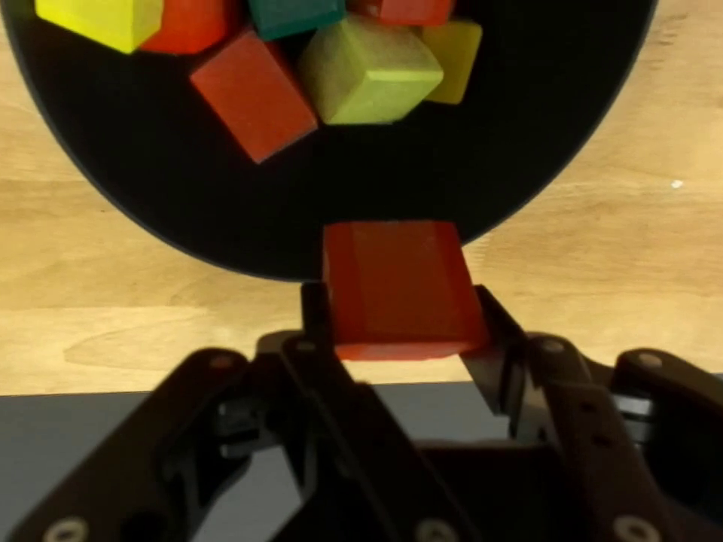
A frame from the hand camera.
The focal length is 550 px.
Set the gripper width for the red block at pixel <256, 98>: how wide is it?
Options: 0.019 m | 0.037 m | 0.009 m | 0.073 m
0.037 m
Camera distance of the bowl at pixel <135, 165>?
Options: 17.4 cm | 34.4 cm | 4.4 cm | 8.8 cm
17.4 cm
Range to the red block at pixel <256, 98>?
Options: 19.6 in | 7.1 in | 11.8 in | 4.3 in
7.1 in
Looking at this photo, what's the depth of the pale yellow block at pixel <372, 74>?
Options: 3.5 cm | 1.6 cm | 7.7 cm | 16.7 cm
16.7 cm
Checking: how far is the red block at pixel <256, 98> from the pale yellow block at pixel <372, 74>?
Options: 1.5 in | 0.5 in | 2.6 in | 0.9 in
1.5 in
